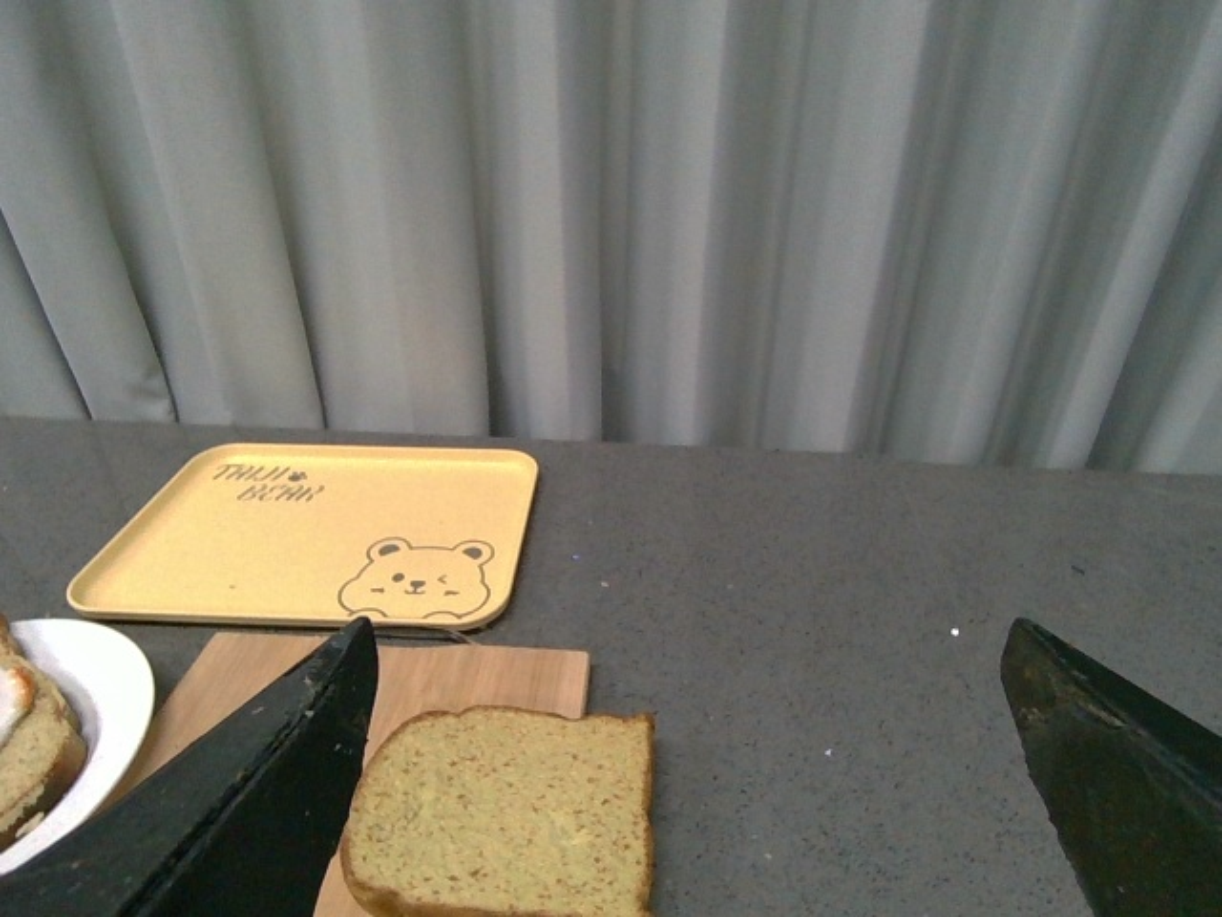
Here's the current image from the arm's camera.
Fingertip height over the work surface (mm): 282
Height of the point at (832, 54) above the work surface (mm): 333
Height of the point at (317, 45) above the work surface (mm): 336
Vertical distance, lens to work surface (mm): 352
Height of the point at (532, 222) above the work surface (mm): 204
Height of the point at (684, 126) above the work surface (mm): 280
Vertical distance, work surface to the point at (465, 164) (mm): 248
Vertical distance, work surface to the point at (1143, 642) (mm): 0
